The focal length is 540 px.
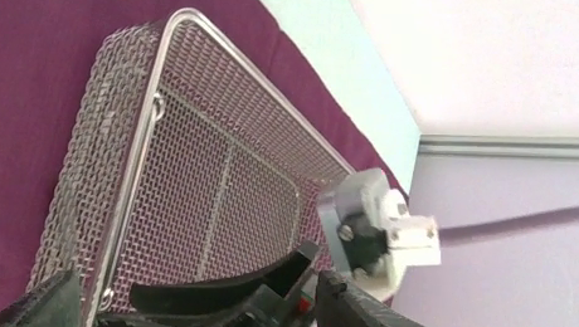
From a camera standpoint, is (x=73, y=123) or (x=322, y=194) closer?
(x=322, y=194)

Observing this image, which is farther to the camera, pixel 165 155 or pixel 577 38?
pixel 577 38

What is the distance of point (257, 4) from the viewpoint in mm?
512

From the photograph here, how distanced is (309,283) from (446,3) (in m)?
0.510

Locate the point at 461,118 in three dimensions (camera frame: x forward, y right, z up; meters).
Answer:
(0.953, 0.275, 0.070)

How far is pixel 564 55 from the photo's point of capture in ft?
2.435

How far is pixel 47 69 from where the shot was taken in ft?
1.012

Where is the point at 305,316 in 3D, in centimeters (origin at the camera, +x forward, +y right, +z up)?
(24.6, 0.7, -7.0)

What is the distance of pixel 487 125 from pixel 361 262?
0.789 metres

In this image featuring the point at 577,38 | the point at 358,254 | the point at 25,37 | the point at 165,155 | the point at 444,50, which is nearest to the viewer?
the point at 358,254

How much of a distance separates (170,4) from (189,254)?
7.70 inches

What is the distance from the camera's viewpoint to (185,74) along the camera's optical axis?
0.403 meters

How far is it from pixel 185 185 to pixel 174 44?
0.118 m

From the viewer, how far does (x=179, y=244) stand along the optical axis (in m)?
0.423

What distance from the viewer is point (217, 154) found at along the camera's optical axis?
1.520 feet

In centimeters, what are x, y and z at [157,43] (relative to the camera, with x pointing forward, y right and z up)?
(29.9, -7.4, 6.6)

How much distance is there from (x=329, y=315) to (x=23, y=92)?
0.242 metres

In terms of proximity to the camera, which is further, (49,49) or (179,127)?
(179,127)

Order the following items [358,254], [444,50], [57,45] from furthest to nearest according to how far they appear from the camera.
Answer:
[444,50] > [57,45] > [358,254]

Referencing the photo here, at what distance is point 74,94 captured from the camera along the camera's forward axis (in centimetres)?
32.8

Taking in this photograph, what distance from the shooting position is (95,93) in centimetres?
31.9

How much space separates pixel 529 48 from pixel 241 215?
45.3 cm

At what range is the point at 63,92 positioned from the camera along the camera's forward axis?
31.9 centimetres
